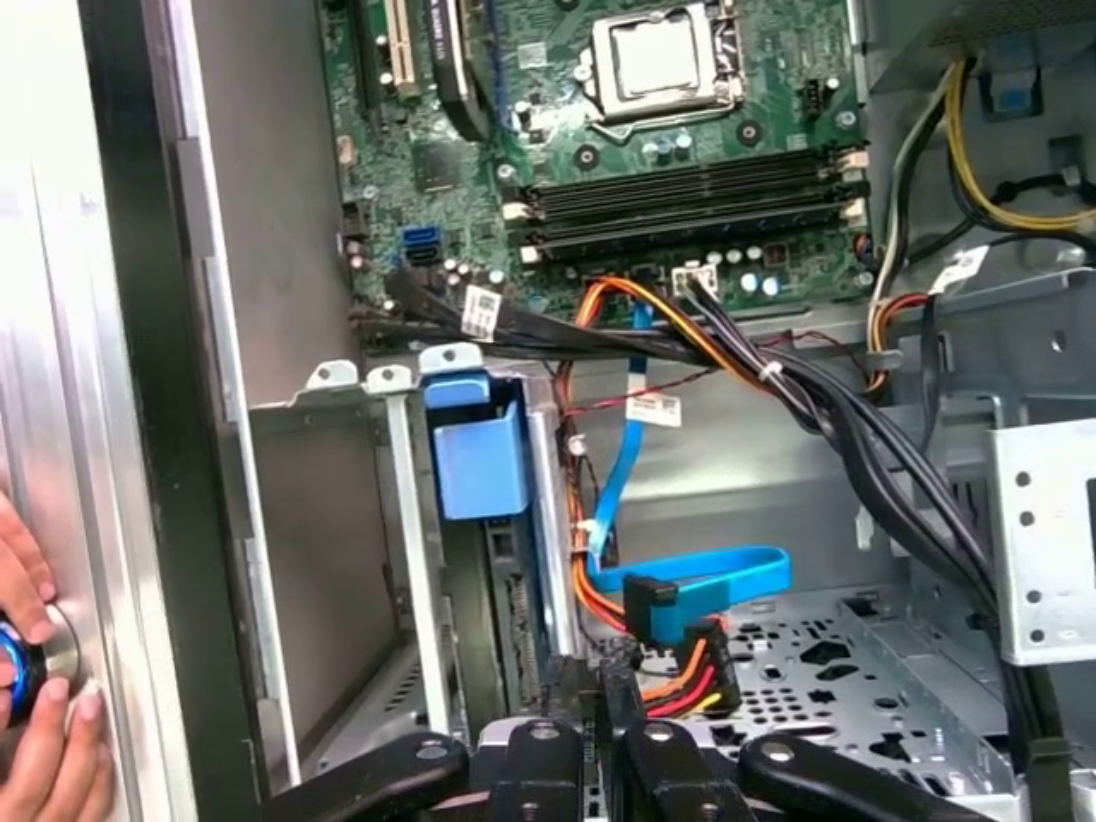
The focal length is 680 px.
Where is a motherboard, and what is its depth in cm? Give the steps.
Location: (535, 146)
Endpoints: (338, 159), (865, 159)
Size in the image = 865 - 338 = 527 px
Actual size ≈ 23.7 cm
Distance = focal length × actual size / size in the image = 680 × 23.7 / 527 = 30.6 cm
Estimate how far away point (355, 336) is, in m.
0.33
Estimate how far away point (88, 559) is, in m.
0.37
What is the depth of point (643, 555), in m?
0.34
